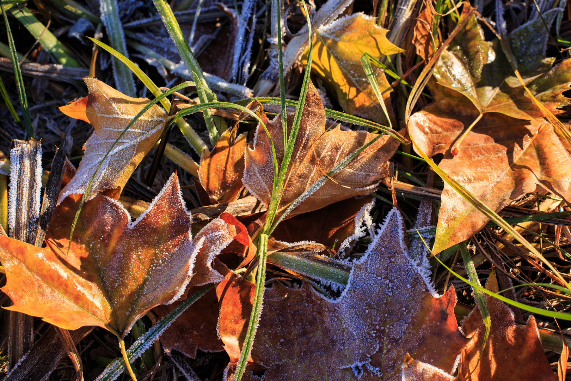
> open gripper how much for the frost-covered maple leaf seen at (106, 133)? [centimetres] Roughly is fine.
6
